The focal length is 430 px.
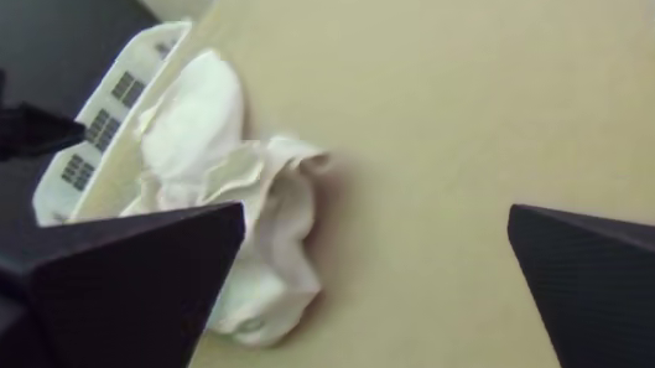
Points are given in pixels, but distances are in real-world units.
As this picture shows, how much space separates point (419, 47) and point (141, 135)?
45.9 cm

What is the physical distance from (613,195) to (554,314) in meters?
0.219

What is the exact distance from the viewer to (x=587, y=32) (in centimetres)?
30.6

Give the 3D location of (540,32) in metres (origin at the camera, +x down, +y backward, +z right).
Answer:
(-0.135, -0.338, 0.195)

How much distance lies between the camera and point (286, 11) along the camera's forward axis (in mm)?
625

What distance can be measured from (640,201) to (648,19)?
0.174m

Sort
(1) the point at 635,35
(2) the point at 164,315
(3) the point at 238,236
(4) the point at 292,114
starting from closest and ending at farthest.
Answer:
(2) the point at 164,315, (3) the point at 238,236, (1) the point at 635,35, (4) the point at 292,114

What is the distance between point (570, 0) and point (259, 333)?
1.351 ft

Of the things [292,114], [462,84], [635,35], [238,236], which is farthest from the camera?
[292,114]

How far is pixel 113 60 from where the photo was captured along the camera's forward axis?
149.7 centimetres

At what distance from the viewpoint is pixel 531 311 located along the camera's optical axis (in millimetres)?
249

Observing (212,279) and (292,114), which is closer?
(212,279)

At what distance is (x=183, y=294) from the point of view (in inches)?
3.29

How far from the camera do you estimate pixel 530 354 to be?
0.774 ft

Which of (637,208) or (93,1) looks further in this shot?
(93,1)

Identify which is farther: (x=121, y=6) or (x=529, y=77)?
(x=121, y=6)

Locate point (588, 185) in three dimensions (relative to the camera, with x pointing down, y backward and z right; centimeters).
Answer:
(0.7, -26.0, 18.2)

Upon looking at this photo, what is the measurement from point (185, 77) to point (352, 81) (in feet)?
1.071

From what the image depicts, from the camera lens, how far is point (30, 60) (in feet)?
4.061

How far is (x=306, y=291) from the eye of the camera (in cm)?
33.6

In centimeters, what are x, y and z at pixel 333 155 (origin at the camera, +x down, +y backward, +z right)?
(-2.8, -41.8, 0.6)

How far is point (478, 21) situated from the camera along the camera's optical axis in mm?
388

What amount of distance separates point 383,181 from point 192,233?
29.2 centimetres
